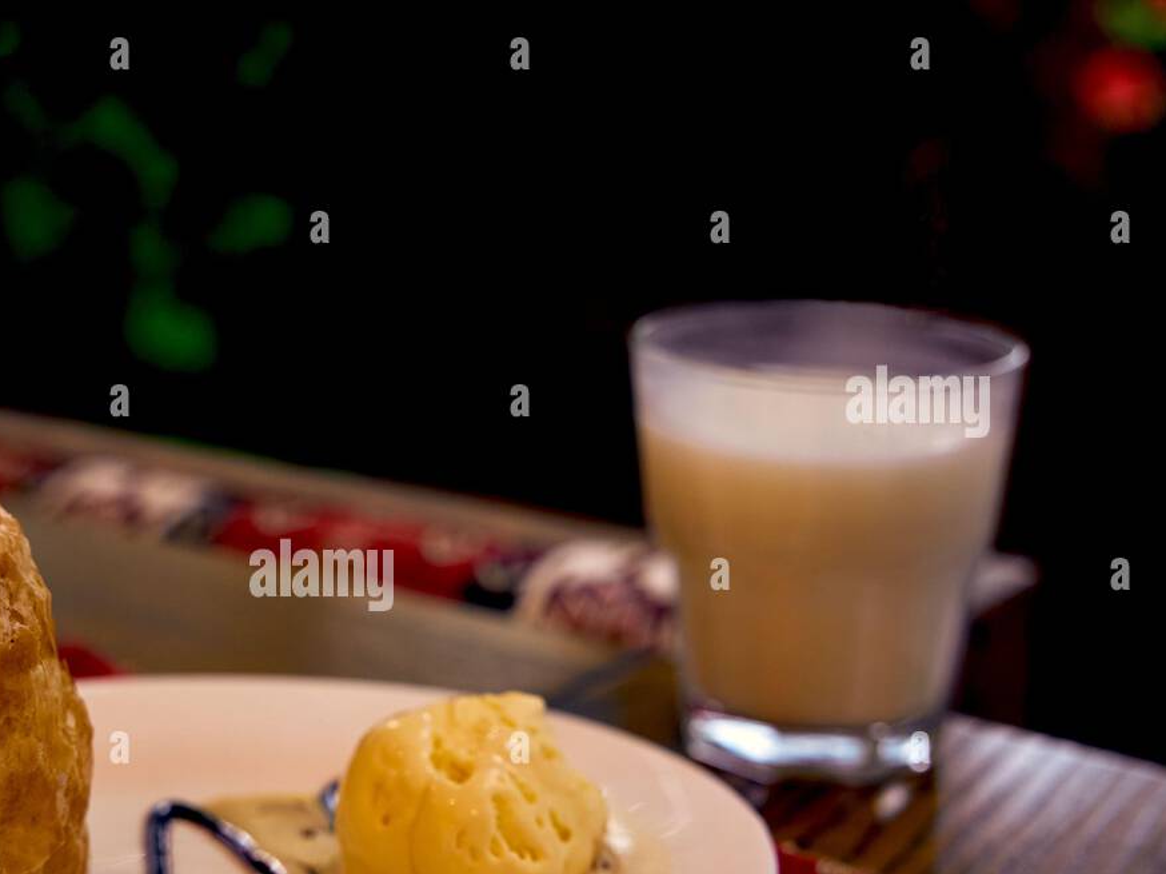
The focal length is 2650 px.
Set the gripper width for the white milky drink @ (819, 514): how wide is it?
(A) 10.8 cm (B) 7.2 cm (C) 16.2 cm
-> B
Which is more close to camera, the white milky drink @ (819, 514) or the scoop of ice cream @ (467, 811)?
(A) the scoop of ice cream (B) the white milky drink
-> A
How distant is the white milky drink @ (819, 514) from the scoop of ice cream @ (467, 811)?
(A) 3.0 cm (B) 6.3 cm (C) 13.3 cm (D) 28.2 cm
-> C
